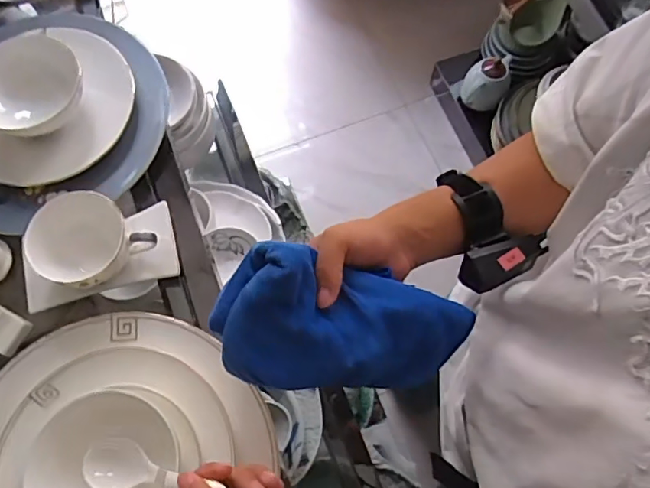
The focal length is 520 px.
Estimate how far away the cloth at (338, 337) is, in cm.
40.1
